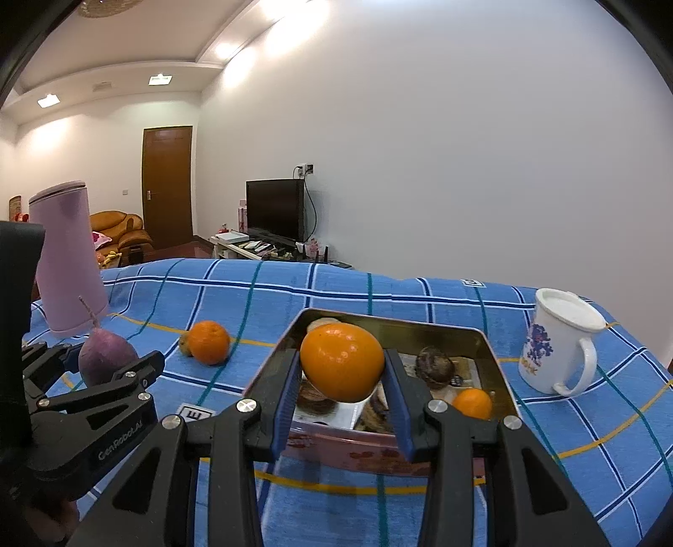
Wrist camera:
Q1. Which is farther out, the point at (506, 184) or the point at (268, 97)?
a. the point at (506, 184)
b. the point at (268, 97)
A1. b. the point at (268, 97)

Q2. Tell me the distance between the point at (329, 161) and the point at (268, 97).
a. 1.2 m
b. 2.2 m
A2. a. 1.2 m

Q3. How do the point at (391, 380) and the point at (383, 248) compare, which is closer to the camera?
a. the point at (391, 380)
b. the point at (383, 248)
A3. a. the point at (391, 380)

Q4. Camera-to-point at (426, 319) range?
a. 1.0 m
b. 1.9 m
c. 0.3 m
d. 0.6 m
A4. c. 0.3 m

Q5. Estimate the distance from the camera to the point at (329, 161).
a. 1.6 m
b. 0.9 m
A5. a. 1.6 m

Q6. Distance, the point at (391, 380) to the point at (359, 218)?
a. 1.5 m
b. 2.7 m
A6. a. 1.5 m

